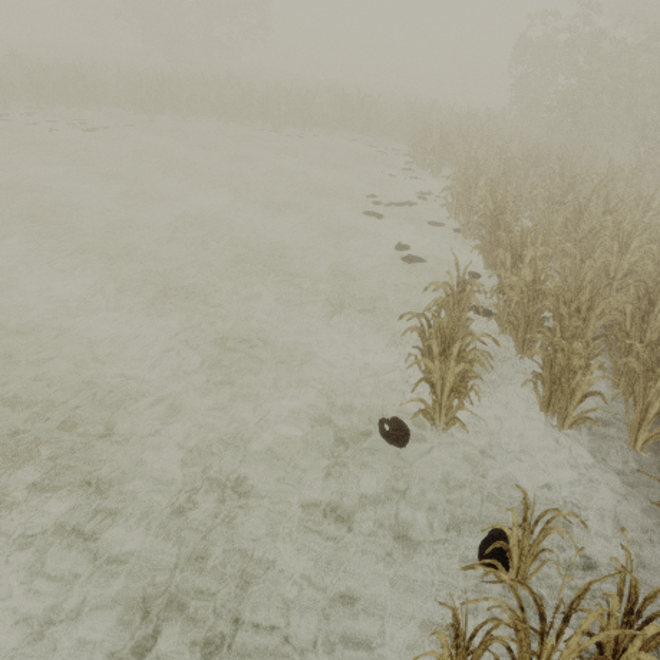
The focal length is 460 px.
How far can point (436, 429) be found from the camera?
5779 millimetres

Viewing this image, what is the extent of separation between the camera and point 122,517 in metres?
5.07

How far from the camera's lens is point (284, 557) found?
475cm

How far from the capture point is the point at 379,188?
1488 centimetres

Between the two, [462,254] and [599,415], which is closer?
[599,415]

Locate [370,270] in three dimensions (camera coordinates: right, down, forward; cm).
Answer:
(93, -133, 993)

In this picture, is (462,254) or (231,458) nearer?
(231,458)

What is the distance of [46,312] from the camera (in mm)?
8046

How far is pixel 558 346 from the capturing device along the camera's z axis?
17.5 feet

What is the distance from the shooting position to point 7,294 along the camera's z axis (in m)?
8.40

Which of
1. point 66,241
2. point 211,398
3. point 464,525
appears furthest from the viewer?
point 66,241

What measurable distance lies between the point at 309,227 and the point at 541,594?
9.37m

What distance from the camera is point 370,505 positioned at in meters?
5.18

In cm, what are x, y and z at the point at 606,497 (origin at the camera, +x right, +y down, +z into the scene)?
(306, 182, 503)

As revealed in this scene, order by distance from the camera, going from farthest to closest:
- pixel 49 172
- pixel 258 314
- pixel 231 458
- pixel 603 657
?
1. pixel 49 172
2. pixel 258 314
3. pixel 231 458
4. pixel 603 657

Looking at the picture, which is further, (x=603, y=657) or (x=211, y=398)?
(x=211, y=398)

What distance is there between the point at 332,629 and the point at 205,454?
242 centimetres

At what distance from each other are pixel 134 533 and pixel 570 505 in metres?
4.52

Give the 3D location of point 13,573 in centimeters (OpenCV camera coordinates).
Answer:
(-280, 214, 460)

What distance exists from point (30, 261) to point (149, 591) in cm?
745

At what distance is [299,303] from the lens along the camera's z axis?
341 inches

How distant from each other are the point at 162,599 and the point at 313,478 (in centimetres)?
180
